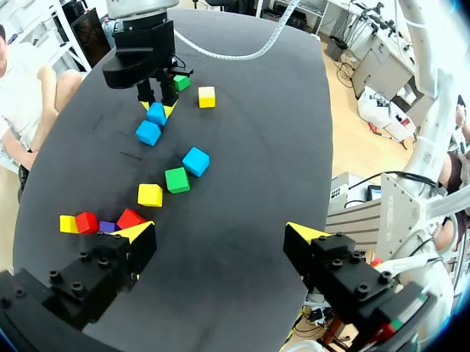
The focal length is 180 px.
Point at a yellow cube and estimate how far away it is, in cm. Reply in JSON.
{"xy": [149, 193], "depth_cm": 24.5}
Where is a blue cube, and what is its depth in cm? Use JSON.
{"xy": [197, 160], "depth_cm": 26.7}
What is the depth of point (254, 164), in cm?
30.0
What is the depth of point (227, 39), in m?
0.448
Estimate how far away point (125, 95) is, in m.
0.354
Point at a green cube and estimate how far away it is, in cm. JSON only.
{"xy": [176, 176], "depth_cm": 25.7}
